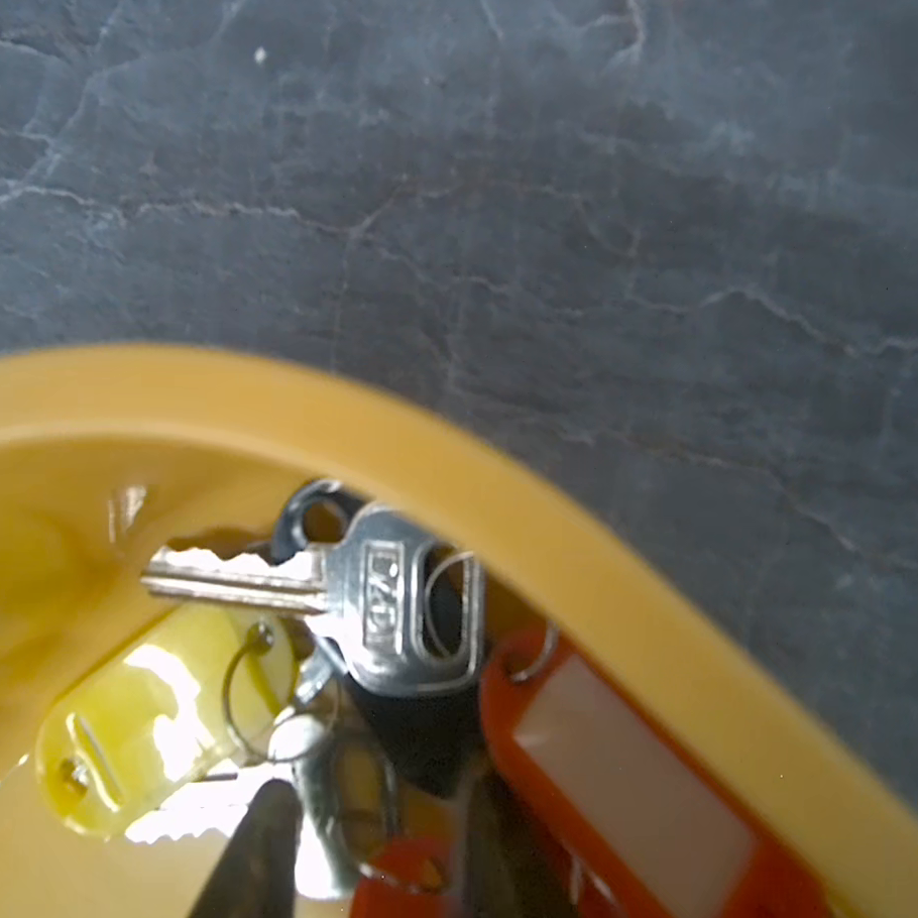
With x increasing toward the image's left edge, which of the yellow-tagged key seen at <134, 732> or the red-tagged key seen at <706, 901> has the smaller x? the red-tagged key
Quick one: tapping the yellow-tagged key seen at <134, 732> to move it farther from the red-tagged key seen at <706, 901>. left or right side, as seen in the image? right
